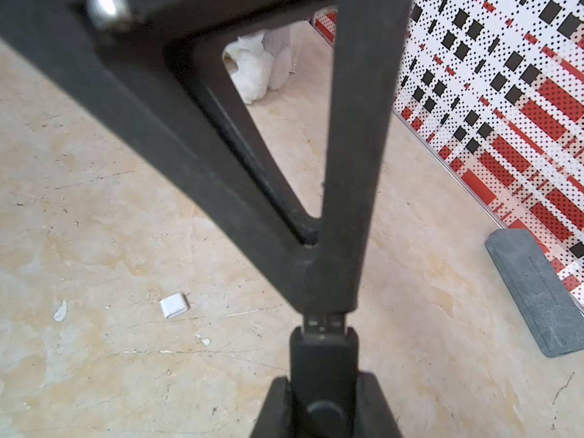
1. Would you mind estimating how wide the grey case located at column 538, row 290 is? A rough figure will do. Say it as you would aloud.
Three inches.
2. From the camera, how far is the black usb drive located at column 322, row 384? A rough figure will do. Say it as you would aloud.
Four inches.
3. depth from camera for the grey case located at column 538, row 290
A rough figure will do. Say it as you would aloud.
Seventeen inches.
